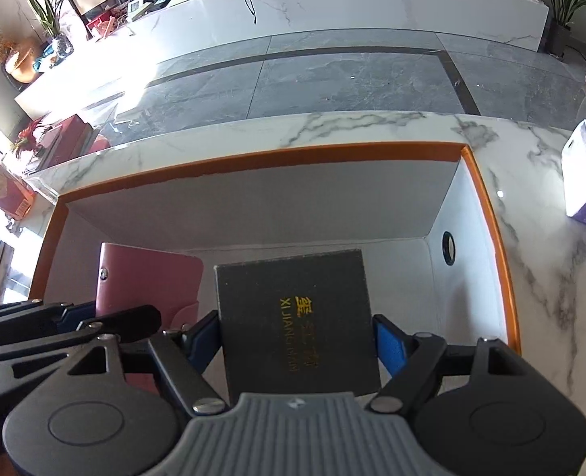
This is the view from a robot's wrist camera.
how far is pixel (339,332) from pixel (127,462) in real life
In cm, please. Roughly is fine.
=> 9
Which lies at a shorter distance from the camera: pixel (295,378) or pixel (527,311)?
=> pixel (295,378)
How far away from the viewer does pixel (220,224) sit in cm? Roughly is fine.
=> 24
